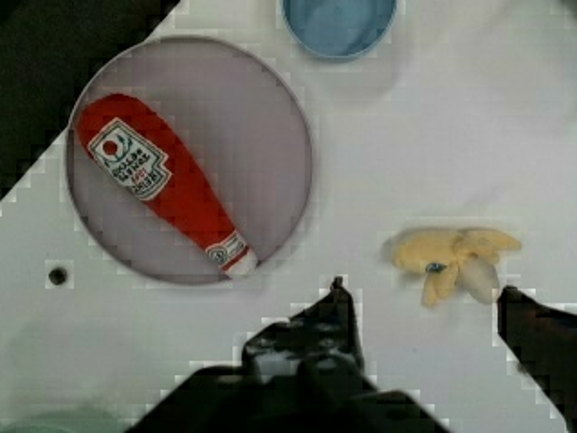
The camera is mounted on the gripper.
Which is nearer to the camera, would you say: pixel (x=255, y=293) or pixel (x=8, y=183)?
1: pixel (x=8, y=183)
2: pixel (x=255, y=293)
-> 2
Camera distance of pixel (x=186, y=248)?
1: 58.9 centimeters
2: 96.0 centimeters
3: 156.3 centimeters
-> 1
does pixel (x=107, y=175) exceed 30 centimeters in distance from the camera
1: Yes
2: No
-> 1
Pixel (x=318, y=197) is how far from the camera?
1: 59.3 centimeters
2: 112.9 centimeters
-> 1
Range to pixel (x=110, y=332)?
1: 98.0 centimeters
2: 59.8 centimeters
3: 22.3 centimeters
4: 36.5 centimeters
-> 2
Is pixel (x=294, y=249) in excess of 20 centimeters from the lens?
1: Yes
2: No
-> 1
